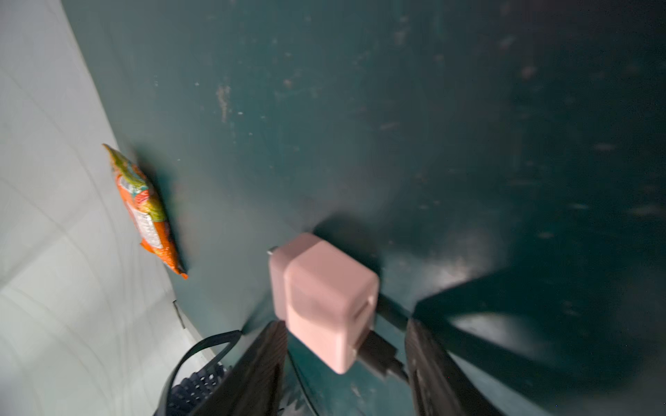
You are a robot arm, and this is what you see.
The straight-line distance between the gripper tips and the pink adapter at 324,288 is 0.022 m.
